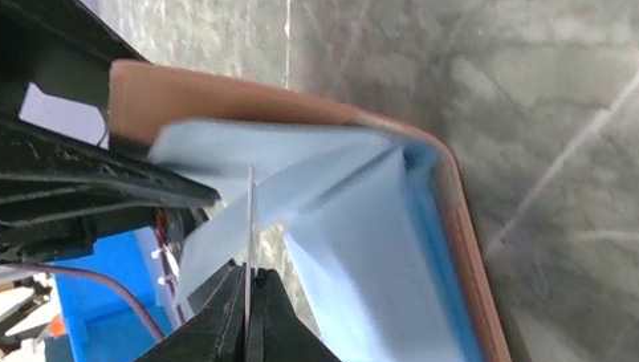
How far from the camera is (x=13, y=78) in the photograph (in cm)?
18.9

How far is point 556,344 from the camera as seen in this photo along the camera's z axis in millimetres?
134

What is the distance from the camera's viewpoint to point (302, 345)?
0.295 ft

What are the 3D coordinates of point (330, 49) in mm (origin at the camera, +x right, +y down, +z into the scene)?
(3, -44, 197)

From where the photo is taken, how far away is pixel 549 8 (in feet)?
0.388

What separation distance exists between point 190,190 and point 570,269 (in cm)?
10.9

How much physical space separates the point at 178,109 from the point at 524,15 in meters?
0.089

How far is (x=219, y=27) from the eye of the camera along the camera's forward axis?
0.293 m

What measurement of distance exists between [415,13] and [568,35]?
4.8 centimetres

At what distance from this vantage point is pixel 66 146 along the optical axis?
0.518 feet

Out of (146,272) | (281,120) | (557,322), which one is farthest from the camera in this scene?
(146,272)

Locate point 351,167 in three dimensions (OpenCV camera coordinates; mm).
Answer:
(8, -3, 156)

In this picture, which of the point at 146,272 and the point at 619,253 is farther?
the point at 146,272

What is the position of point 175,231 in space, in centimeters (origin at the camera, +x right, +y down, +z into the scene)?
(-12.0, 4.2, 46.7)

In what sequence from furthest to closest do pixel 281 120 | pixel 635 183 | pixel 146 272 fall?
pixel 146 272 > pixel 281 120 > pixel 635 183

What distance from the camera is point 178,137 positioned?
16.0 centimetres

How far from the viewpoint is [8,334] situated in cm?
136.3

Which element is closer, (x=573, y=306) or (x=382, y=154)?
(x=573, y=306)

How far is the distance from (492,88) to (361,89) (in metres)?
0.058

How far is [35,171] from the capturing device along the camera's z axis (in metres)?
0.151

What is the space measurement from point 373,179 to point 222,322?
6.8 cm

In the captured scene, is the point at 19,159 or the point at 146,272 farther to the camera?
the point at 146,272

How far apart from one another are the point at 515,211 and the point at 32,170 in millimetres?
124
